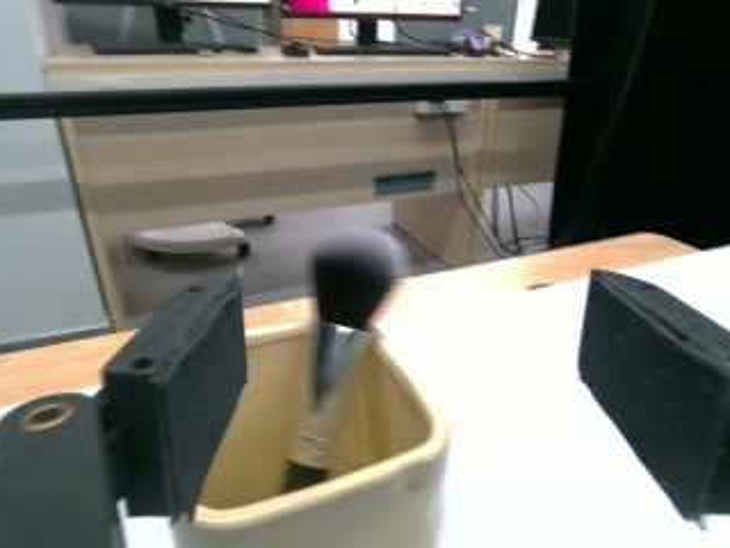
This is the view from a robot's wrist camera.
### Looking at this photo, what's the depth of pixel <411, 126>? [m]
1.520 m.

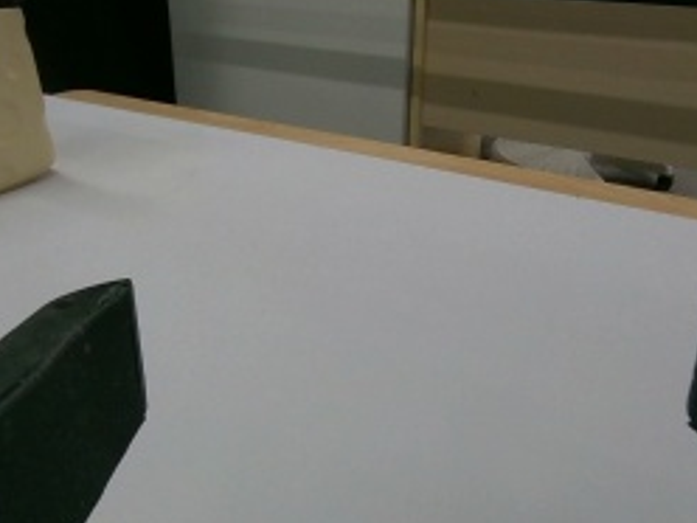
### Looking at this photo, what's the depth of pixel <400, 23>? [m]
1.500 m.

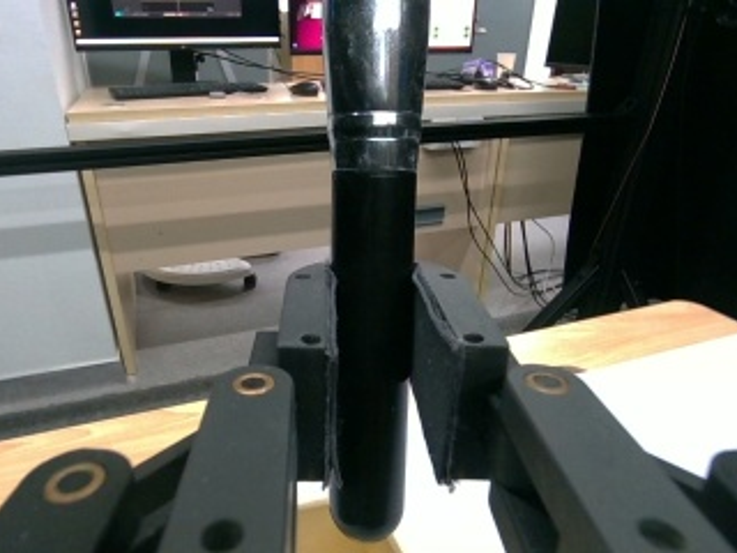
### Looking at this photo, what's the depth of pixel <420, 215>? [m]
1.610 m.

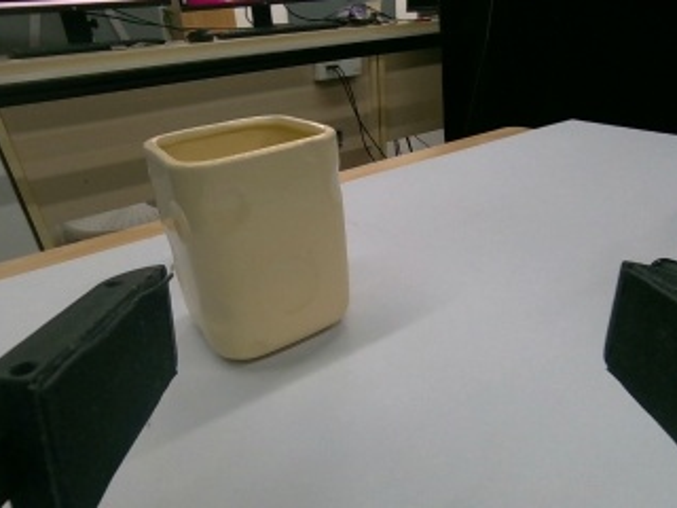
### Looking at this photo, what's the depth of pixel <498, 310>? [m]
0.265 m.

